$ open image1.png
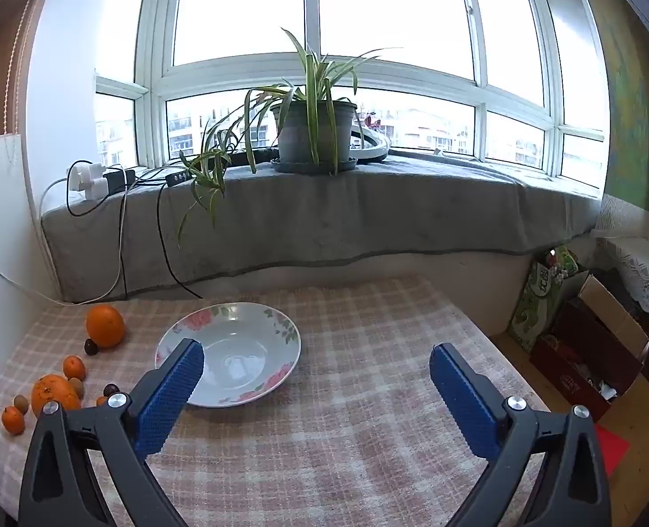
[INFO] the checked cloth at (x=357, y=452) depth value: 20.6 centimeters
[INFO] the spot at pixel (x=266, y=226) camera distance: 43.7 centimeters
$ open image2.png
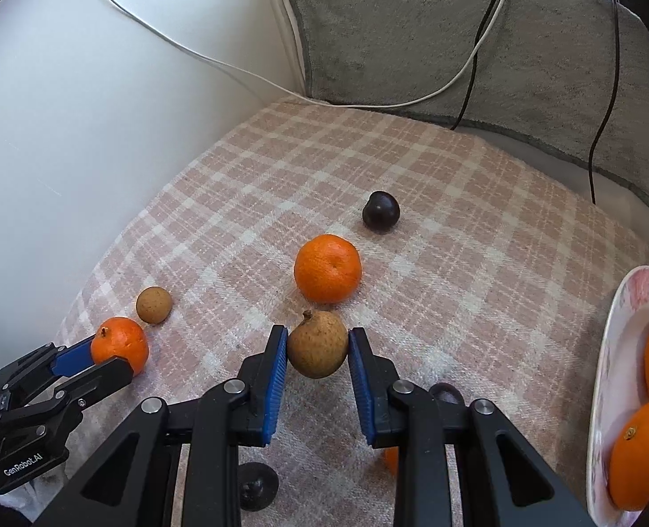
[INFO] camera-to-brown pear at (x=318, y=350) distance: 10.8 centimeters
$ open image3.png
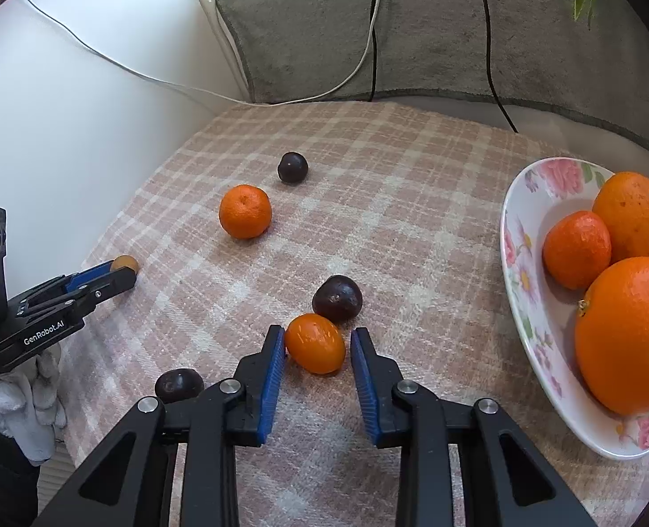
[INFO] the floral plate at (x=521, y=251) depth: 10.3 centimeters
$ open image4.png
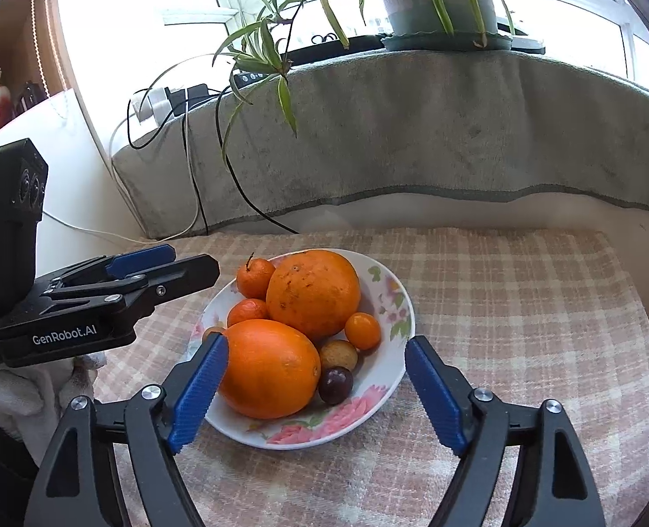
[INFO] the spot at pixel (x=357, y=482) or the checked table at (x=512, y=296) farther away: the checked table at (x=512, y=296)
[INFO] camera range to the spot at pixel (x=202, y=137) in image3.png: 32.4 centimeters
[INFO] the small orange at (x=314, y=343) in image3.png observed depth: 11.1 centimeters
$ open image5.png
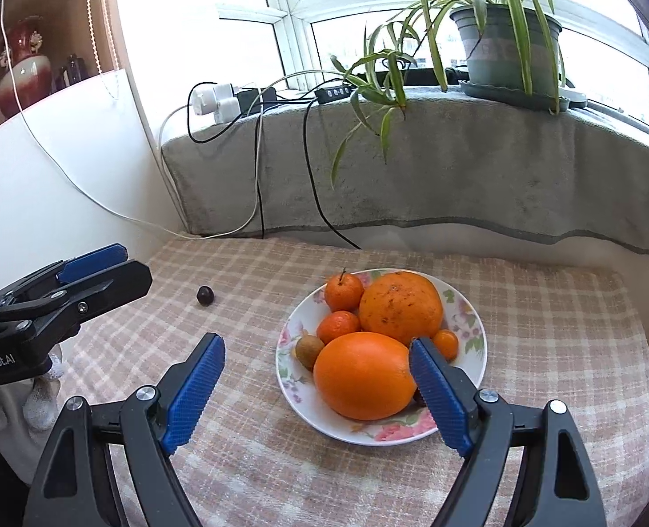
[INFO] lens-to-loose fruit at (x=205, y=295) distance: 33.9 centimeters
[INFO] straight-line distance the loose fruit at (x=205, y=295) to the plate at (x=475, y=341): 31.9 centimeters
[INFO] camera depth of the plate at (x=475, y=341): 19.7 centimeters
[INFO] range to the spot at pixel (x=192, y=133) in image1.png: 102.4 centimeters
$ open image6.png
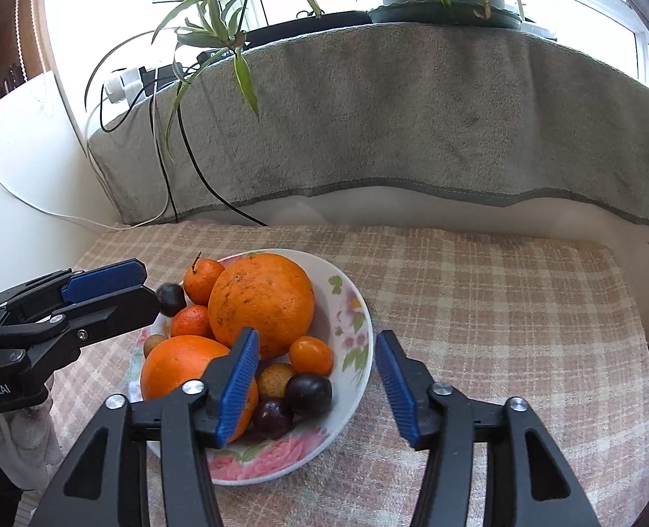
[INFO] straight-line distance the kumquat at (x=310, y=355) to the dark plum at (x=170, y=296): 12.5 centimeters
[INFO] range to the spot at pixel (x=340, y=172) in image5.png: 34.2 centimeters
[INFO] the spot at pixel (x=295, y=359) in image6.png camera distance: 14.6 centimeters
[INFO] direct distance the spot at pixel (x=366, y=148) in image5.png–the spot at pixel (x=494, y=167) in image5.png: 15.5 centimeters
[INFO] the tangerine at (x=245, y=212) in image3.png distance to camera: 16.9 centimeters
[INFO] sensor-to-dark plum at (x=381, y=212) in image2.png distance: 16.8 centimeters
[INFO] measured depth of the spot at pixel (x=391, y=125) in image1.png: 115.5 centimeters
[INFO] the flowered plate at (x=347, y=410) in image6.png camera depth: 12.0 centimeters
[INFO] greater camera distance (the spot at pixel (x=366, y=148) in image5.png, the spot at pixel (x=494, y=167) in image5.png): the spot at pixel (x=366, y=148) in image5.png
